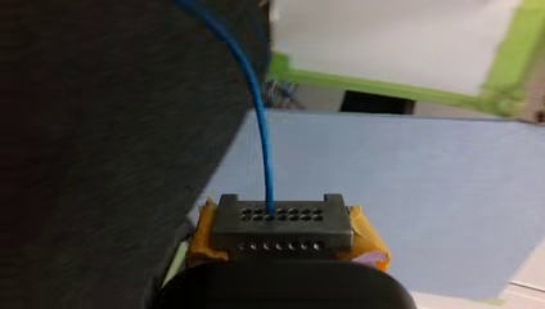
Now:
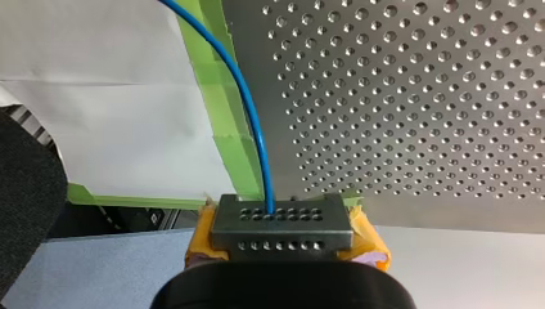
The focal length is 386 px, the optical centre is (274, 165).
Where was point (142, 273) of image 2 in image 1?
[327, 157]
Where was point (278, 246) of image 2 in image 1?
moved
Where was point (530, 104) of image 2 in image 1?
out of view
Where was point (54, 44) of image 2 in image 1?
out of view
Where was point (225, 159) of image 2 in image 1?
[506, 38]
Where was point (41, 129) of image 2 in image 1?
out of view
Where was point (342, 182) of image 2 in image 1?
out of view
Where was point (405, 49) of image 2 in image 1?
out of view
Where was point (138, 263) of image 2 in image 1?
[330, 146]
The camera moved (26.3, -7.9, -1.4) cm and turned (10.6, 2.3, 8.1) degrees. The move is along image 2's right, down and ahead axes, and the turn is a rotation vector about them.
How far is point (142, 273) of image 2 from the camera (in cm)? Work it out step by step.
In image 1: (327, 157)
Lens distortion: small
Without the rotation = (327, 157) rotated by (-10.6, -2.3, -8.1) degrees = (315, 222)
Shift in x = 315 - 142 = 173 px
Pixels from centre = 315 - 274 = 41 px
Depth = (focal length × move right - pixels from centre × move ahead) / shift = (386 × 26.3 - 41 × (-1.4)) / 173 = (10151.8 - (-57.4)) / 173 = 10209.2 / 173 = 59.0 cm
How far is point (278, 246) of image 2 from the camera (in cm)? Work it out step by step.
In image 1: it moved, so can't triangulate
Estimated depth ≈ 11.3 cm
